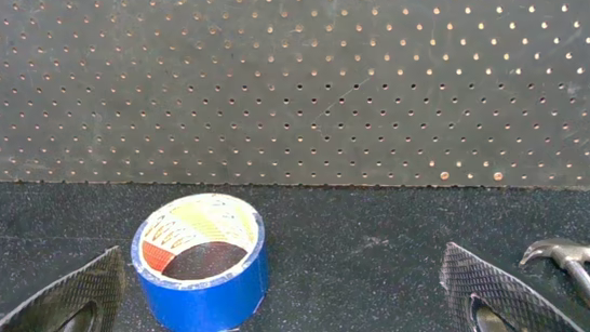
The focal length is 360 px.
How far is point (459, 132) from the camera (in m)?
0.334
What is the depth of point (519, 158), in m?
0.339
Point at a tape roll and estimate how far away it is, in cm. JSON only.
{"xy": [197, 244], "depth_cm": 30.3}
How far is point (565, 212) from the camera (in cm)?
31.9
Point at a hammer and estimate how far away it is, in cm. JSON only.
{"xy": [570, 252], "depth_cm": 26.1}
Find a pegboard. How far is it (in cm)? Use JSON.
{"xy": [383, 63], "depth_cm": 31.6}
